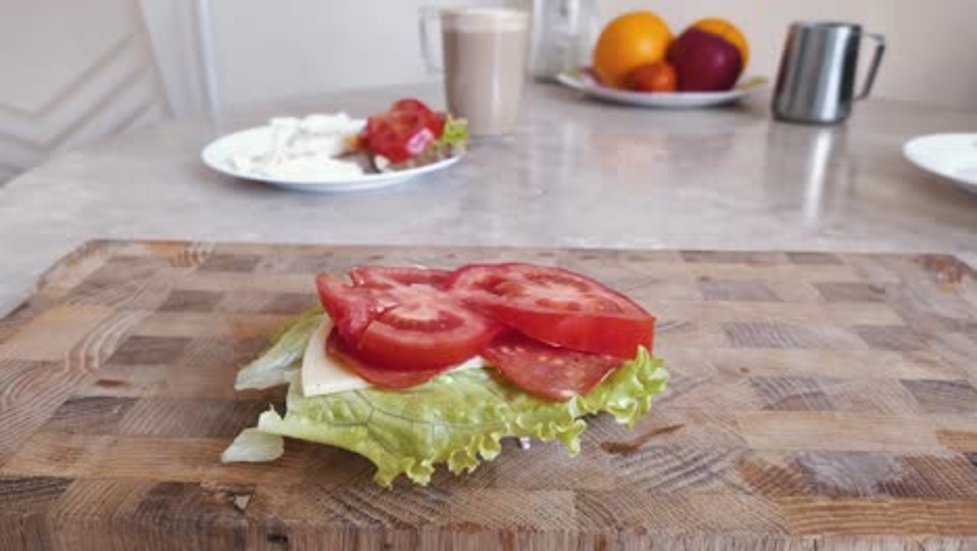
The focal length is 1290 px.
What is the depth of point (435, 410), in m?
0.512
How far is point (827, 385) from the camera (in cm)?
55.9
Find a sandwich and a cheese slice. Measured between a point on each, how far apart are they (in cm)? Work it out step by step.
Sandwich: at (454, 364), depth ~ 52.6 cm
Cheese slice: at (337, 372), depth ~ 52.3 cm
Offset in the image plane ~ 4.8 cm
Depth offset = 52.6 - 52.3 = 0.3 cm
Straight-line distance = sqrt(offset in the image plane**2 + depth offset**2) = sqrt(4.8**2 + 0.3**2) = 4.8 cm
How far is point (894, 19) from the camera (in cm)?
135.3
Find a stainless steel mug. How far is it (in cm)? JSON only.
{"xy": [821, 72], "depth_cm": 101.3}
